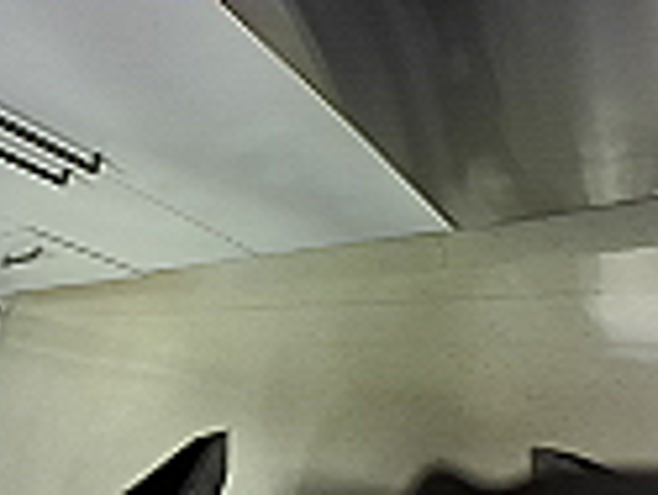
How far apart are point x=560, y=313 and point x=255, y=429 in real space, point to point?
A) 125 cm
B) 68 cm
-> B) 68 cm
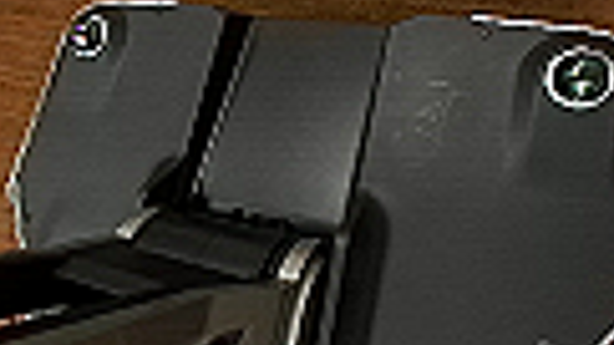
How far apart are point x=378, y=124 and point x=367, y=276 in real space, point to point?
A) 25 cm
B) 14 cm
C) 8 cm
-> B) 14 cm
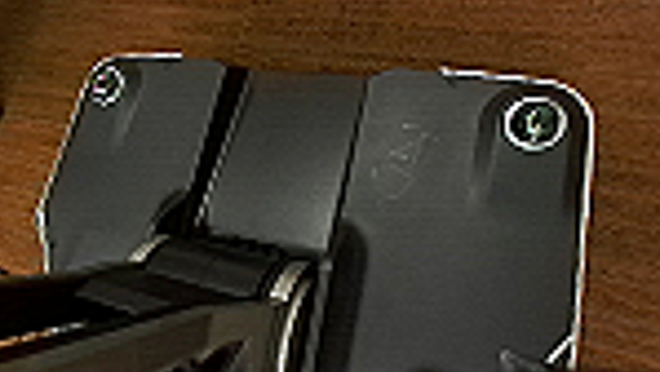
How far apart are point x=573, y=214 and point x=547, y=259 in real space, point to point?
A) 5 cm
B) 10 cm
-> A) 5 cm
